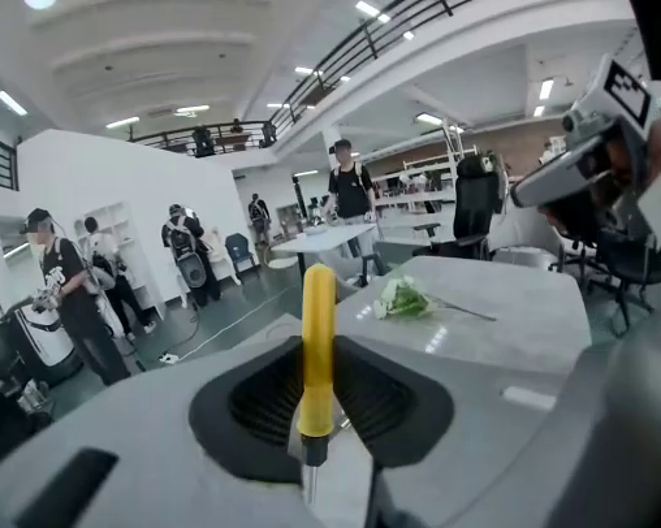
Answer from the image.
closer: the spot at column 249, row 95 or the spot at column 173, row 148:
the spot at column 173, row 148
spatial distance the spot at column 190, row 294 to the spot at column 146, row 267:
91 cm
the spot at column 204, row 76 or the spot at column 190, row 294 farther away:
the spot at column 204, row 76
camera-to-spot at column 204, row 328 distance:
207 cm
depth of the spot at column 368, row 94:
239 cm
